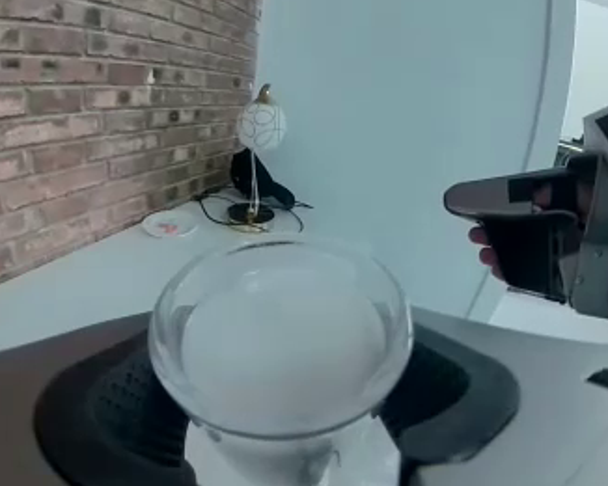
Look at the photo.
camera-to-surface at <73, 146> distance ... 18.0 in.
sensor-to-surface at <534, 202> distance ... 7.0 in.
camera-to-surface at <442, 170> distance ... 36.4 in.
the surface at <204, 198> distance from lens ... 36.5 in.
